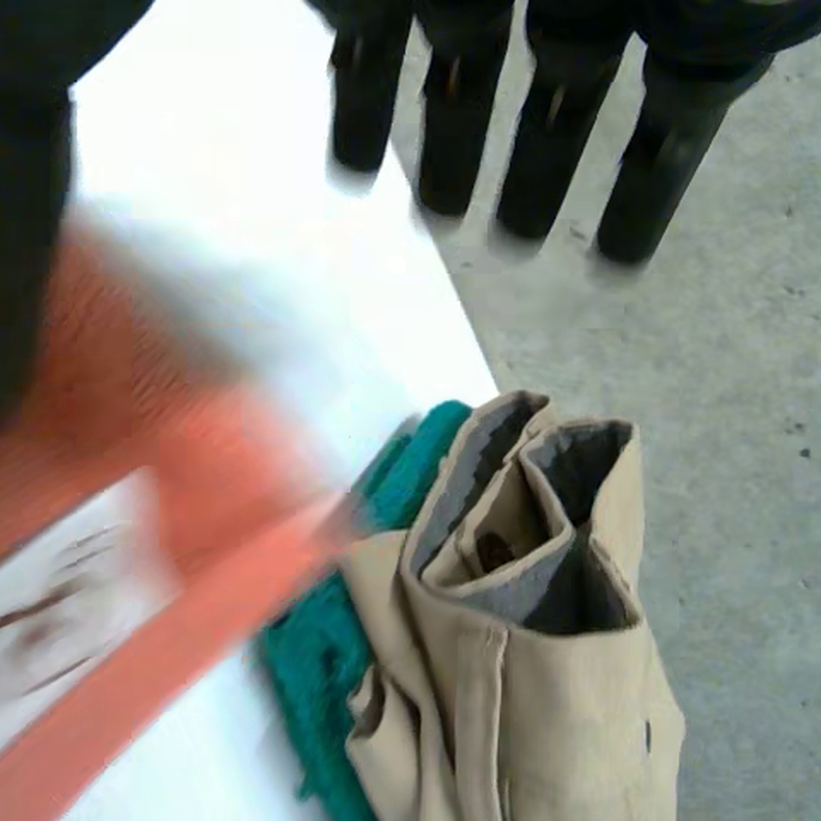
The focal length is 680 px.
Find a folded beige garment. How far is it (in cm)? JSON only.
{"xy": [522, 649], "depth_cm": 14.9}
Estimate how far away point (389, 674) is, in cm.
17.8
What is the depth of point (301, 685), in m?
0.192
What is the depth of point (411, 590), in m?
0.182
